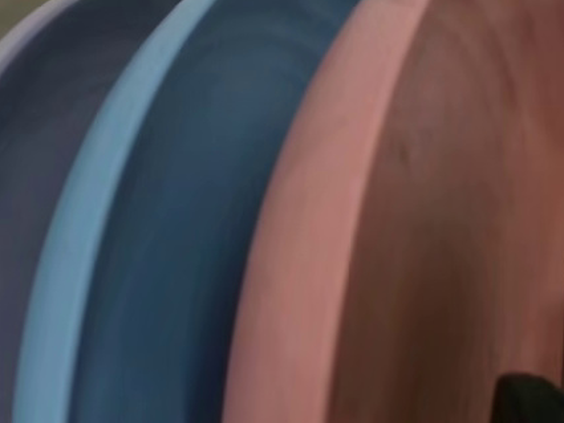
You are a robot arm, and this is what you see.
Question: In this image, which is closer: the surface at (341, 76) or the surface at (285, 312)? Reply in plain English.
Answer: Pretty sure it's the surface at (285, 312).

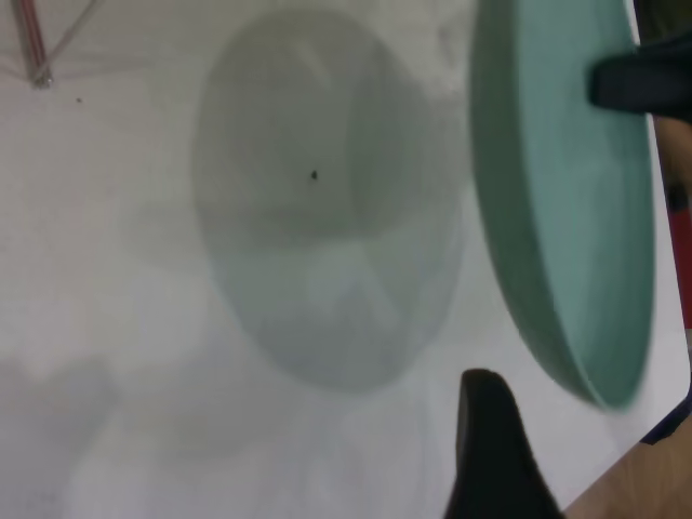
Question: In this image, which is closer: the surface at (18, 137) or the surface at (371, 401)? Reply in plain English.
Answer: Pretty sure it's the surface at (18, 137).

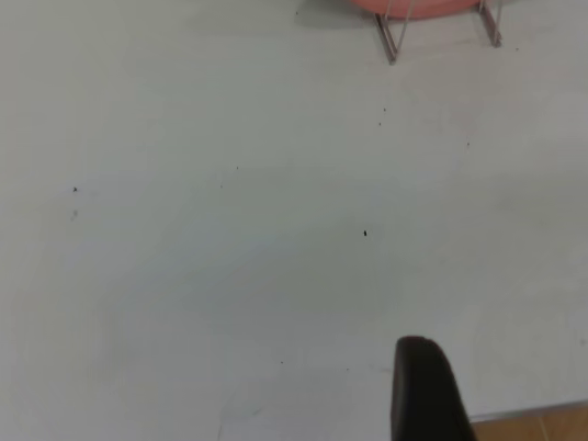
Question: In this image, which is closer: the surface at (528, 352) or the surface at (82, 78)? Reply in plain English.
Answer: Pretty sure it's the surface at (528, 352).

